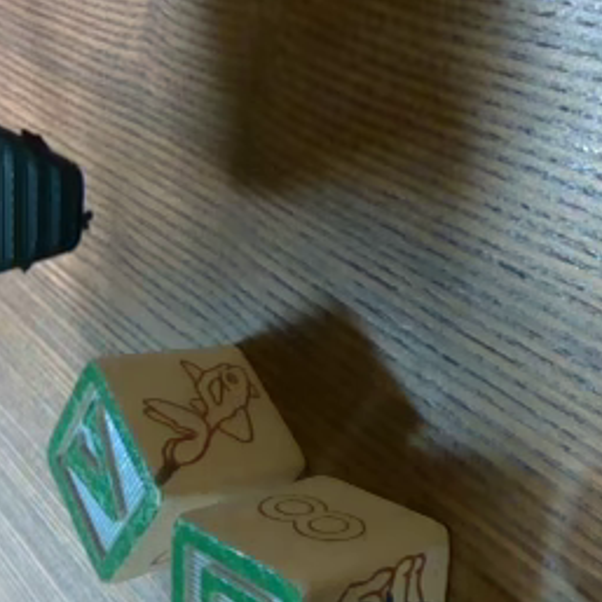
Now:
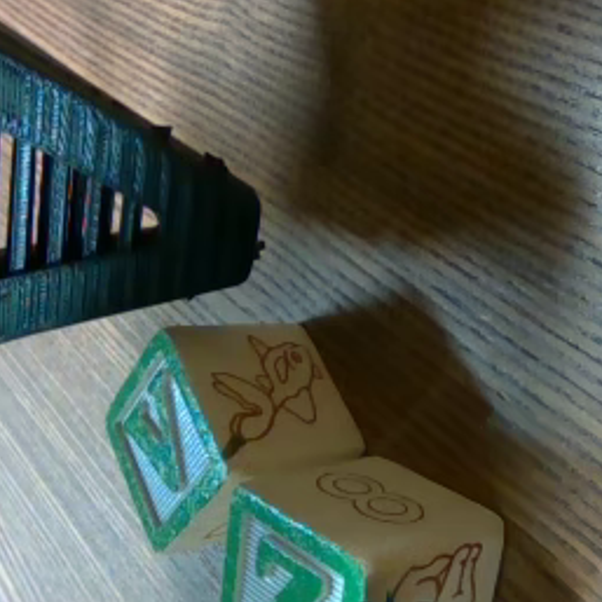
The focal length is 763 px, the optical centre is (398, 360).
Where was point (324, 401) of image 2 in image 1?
[261, 420]
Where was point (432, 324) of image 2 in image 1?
[357, 336]
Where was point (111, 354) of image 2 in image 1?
[61, 387]
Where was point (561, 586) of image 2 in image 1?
[498, 588]
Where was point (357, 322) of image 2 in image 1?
[288, 339]
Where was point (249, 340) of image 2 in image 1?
[182, 365]
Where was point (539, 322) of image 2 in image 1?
[457, 327]
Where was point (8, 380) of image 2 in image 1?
out of view
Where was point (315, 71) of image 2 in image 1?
[230, 94]
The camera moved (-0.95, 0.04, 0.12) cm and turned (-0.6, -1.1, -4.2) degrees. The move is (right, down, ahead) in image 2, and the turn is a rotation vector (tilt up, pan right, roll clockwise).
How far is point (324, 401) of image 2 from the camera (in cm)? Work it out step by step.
Same point in image 1: (261, 420)
Lens distortion: small
Corrected for the turn = (261, 420) rotated by (0.6, 1.1, 4.2) degrees = (272, 402)
Disparity in x = 272 - 324 = -52 px
Pixels from centre = 272 - 398 = -126 px
Depth = (focal length * move right - pixels from centre * move ahead) / disparity = (763 * (-0.95) - (-126) * 0.12) / (-52) = (-724.85 - (-15.12)) / (-52) = -709.73 / (-52) = 13.6 cm
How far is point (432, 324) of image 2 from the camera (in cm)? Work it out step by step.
Same point in image 1: (357, 336)
Lens distortion: small
Corrected for the turn = (357, 336) rotated by (0.6, 1.1, 4.2) degrees = (374, 326)
Disparity in x = 374 - 432 = -58 px
Pixels from centre = 374 - 398 = -24 px
Depth = (focal length * move right - pixels from centre * move ahead) / disparity = (763 * (-0.95) - (-24) * 0.12) / (-58) = (-724.85 - (-2.88)) / (-58) = -721.97 / (-58) = 12.4 cm
